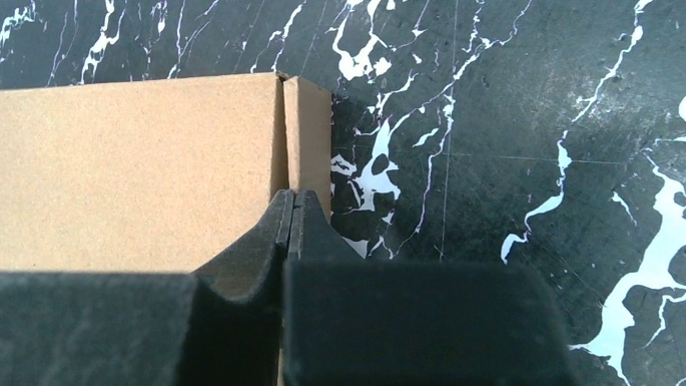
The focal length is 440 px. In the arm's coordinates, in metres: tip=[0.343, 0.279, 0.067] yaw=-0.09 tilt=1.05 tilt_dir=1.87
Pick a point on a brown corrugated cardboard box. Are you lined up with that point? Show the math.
Brown corrugated cardboard box: at (109, 175)
Spot straight below the gripper: (359, 195)
Error right in the image ≈ -0.087 m
Error up in the image ≈ 0.009 m
Image right, in the arm's axes = (cos(yaw), sin(yaw)) = (cos(-0.09), sin(-0.09)) = (0.996, -0.090)
Image up, in the arm's axes = (-sin(yaw), cos(yaw)) = (0.090, 0.996)
Move = error right · image right + error up · image up = -0.087 · (0.996, -0.090) + 0.009 · (0.090, 0.996) = (-0.086, 0.017) m
New position = tip + move = (0.343, 0.279) + (-0.086, 0.017) = (0.257, 0.296) m
Length of the move = √((-0.086)² + 0.017²) = 0.088 m
Lined up (within 0.02 m)? 0.088 ≥ 0.02, so no
